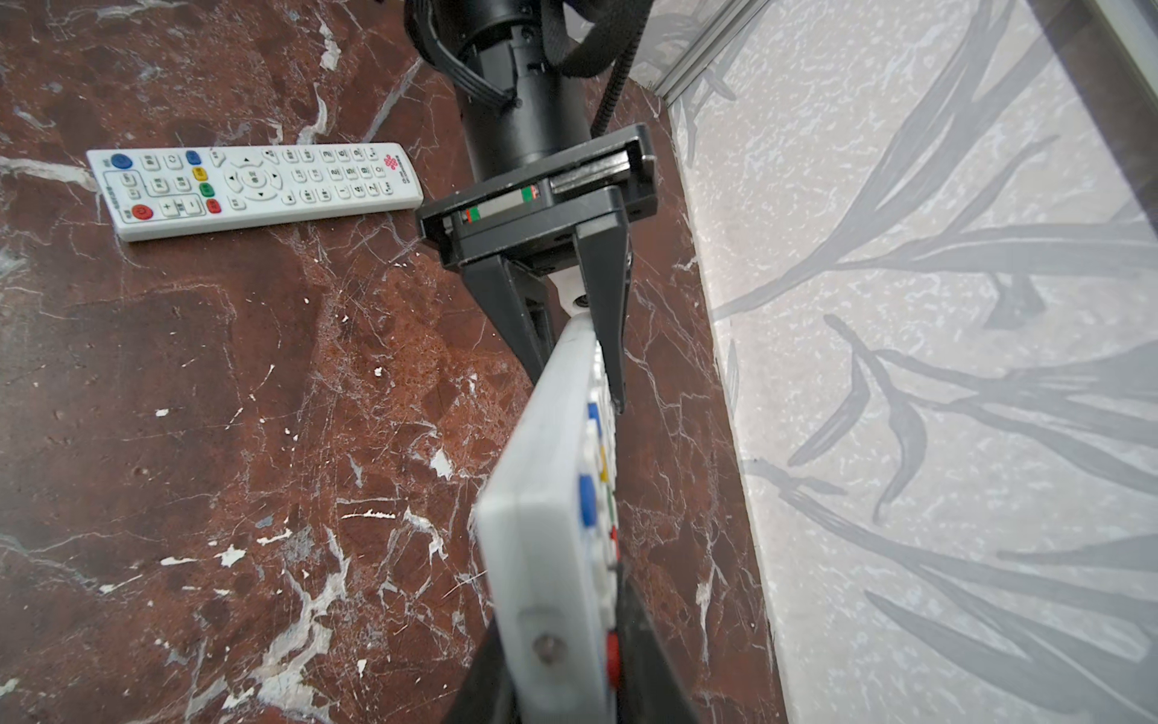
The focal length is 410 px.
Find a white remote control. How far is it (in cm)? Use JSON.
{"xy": [175, 192], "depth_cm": 24.4}
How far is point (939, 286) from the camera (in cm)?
39.9
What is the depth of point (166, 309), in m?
0.24
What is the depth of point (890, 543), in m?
0.41
